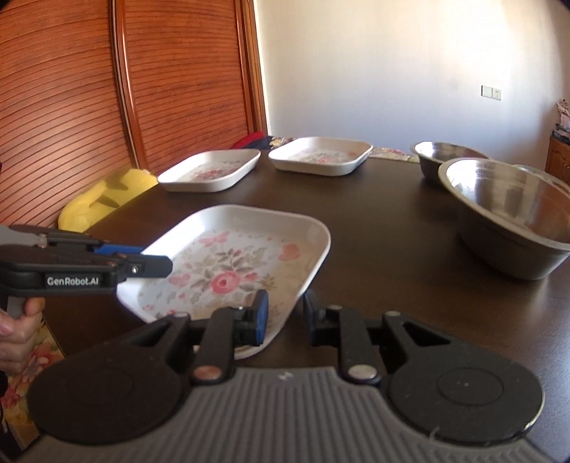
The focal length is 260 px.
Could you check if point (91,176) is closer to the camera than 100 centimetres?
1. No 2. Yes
2.

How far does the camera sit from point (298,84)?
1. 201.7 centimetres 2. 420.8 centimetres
1.

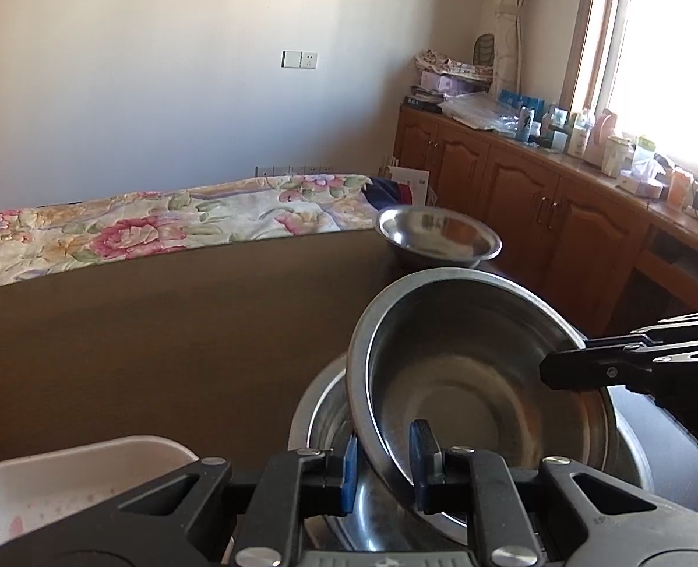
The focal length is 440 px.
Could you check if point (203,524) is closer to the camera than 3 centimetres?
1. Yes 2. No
2.

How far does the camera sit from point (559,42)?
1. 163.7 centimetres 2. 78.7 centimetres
1.

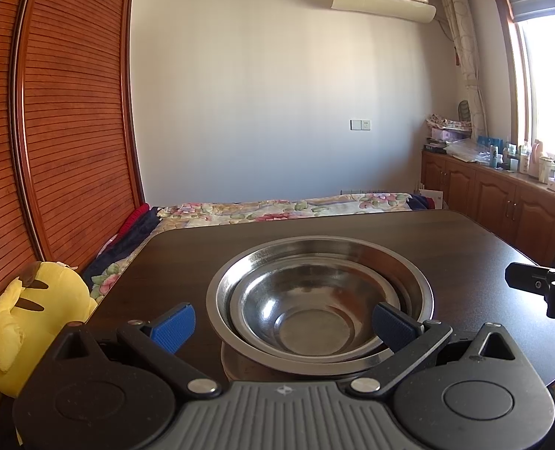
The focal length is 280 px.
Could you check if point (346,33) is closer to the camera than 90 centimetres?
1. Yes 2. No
2.

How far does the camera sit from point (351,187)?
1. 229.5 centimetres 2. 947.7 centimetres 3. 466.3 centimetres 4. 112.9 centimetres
1.

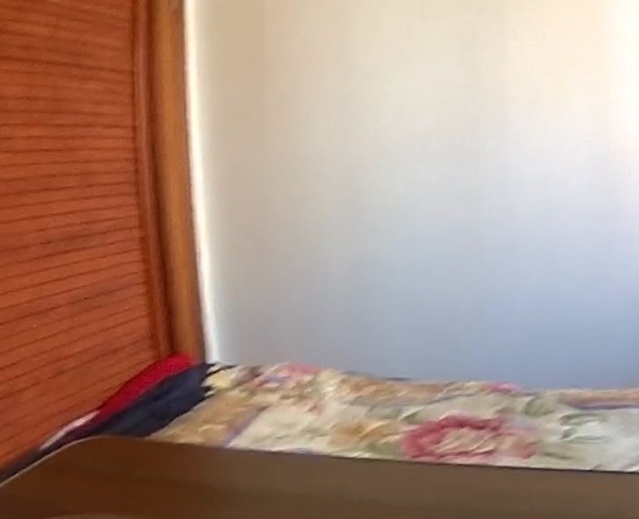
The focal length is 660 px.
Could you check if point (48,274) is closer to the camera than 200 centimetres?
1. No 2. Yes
2.

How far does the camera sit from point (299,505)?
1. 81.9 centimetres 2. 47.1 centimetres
2.

